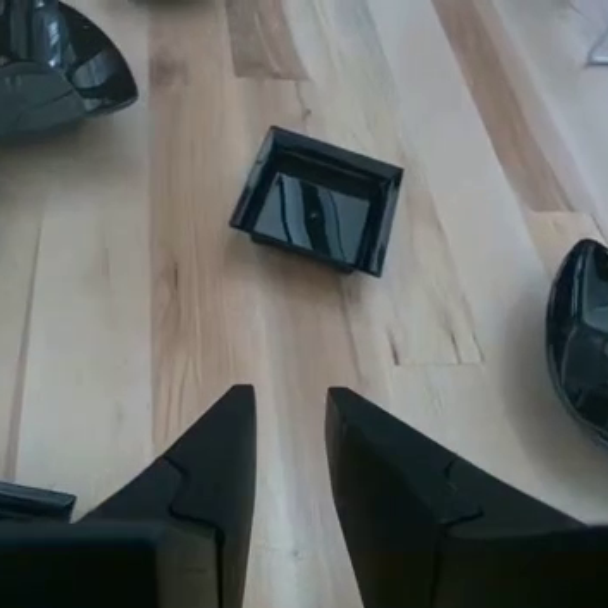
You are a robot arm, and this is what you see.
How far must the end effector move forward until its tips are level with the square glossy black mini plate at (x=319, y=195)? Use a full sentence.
Ignoring sideways offset, the square glossy black mini plate at (x=319, y=195) is ahead of the fingertips along the gripper's pointing direction by 0.154 meters.

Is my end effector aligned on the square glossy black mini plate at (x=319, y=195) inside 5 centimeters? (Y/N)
Y

